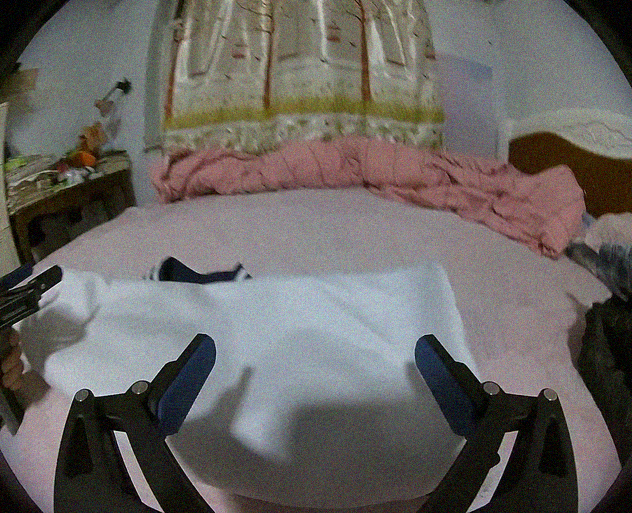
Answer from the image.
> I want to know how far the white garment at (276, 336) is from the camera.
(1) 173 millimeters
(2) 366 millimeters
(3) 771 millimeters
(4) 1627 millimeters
1
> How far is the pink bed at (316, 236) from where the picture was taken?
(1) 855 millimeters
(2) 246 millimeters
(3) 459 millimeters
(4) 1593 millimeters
3
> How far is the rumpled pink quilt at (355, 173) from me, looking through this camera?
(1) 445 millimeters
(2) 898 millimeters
2
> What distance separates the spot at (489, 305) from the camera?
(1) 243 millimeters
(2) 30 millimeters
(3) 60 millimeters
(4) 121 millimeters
1
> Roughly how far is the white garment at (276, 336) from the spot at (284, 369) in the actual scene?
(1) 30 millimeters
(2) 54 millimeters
1
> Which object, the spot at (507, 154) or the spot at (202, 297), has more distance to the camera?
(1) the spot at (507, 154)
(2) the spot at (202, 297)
1
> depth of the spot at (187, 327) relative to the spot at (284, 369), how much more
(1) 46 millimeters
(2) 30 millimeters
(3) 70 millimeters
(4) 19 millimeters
2
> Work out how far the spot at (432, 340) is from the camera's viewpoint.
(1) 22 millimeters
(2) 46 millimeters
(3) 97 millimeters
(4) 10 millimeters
3
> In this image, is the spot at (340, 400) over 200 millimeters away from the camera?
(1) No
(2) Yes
1
